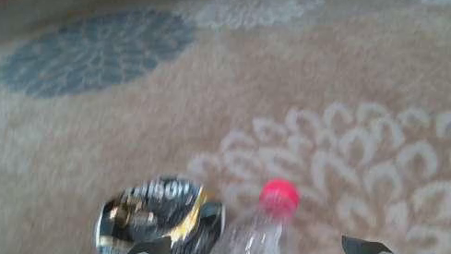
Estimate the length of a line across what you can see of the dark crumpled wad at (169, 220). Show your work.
Physical size ~ 10.0 cm
Endpoints: (101, 209), (222, 229)
Size in the image = sqrt((222 - 101)**2 + (229 - 209)**2) = 123 px
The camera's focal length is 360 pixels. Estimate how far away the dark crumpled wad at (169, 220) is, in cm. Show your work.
Distance = focal length * physical size / size in the image = 360 * 10.0 / 123 = 29.3 cm
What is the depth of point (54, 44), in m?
0.725
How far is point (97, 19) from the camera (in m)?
0.810
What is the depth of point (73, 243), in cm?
33.3
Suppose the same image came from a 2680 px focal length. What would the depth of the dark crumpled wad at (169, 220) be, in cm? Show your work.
Distance = focal length * physical size / size in the image = 2680 * 10.0 / 123 = 217.9 cm
